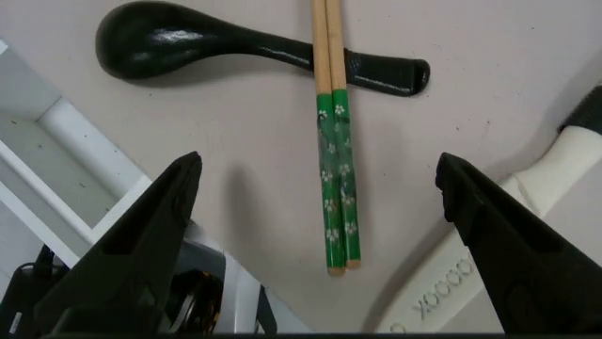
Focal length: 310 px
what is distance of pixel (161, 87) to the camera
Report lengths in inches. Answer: I'd say 6.2 in.
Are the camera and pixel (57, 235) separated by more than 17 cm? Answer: yep
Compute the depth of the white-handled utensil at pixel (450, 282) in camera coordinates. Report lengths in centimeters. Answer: It's about 13.8 cm away.
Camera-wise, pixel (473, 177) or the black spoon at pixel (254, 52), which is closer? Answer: Looks like pixel (473, 177).
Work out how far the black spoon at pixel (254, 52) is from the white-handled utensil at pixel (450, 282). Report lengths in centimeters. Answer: Approximately 13.8 cm.
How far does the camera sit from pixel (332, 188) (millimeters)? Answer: Roughly 123 mm.
